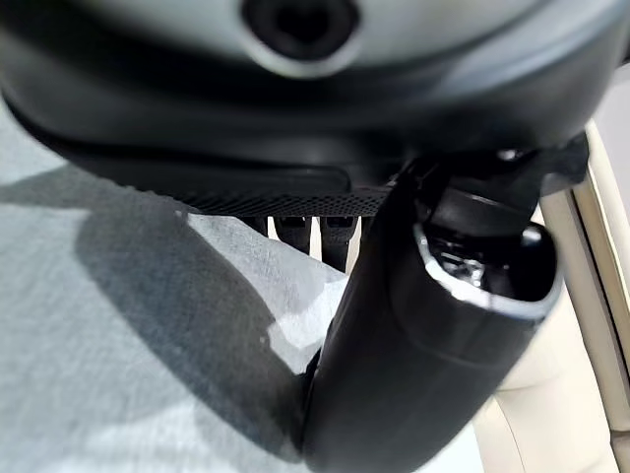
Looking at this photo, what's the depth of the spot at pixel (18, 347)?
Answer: 2.8 in, roughly.
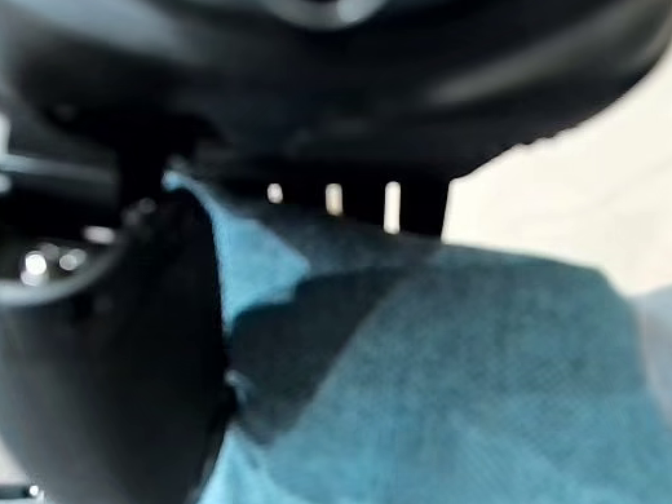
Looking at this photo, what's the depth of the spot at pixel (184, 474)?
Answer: 3.6 in, roughly.
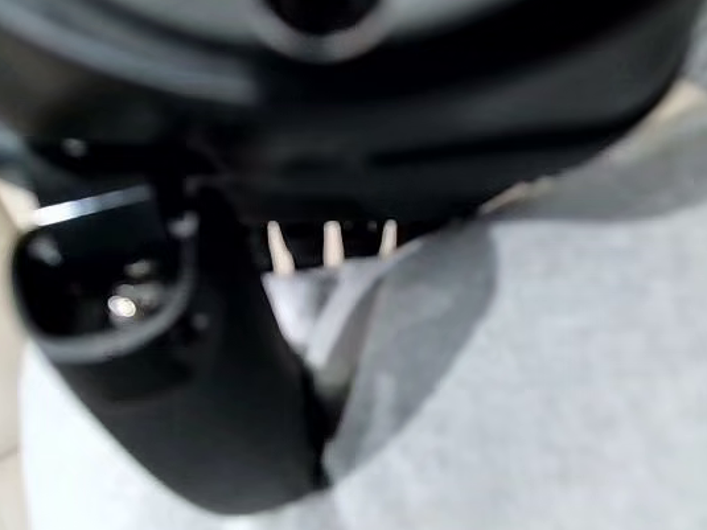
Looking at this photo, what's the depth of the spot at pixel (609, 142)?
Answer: 2.5 in, roughly.
